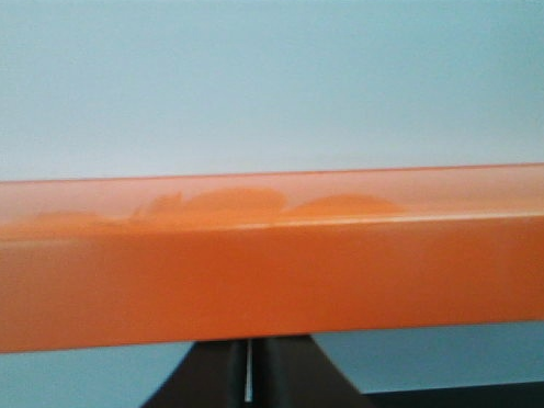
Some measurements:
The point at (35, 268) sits 8.6 cm from the camera.
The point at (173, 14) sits 10.1 cm from the camera.
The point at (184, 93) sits 10.8 cm from the camera.
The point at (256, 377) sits 9.5 cm from the camera.
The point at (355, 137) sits 11.8 cm from the camera.
